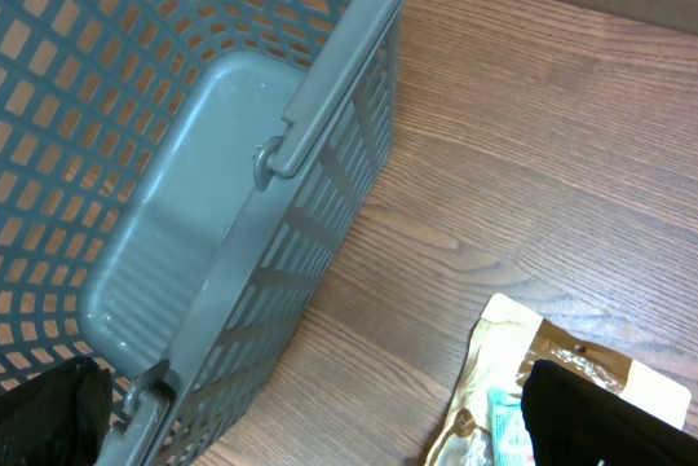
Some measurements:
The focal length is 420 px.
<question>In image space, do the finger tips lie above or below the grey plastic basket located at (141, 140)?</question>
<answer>below</answer>
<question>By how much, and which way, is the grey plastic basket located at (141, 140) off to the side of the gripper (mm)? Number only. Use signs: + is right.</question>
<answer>-170</answer>
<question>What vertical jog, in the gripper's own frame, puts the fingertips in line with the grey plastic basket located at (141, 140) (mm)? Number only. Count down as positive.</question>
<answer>33</answer>
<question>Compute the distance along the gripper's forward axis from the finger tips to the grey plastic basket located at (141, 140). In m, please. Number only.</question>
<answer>0.364</answer>
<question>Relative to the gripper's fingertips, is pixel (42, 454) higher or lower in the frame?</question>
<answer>lower</answer>
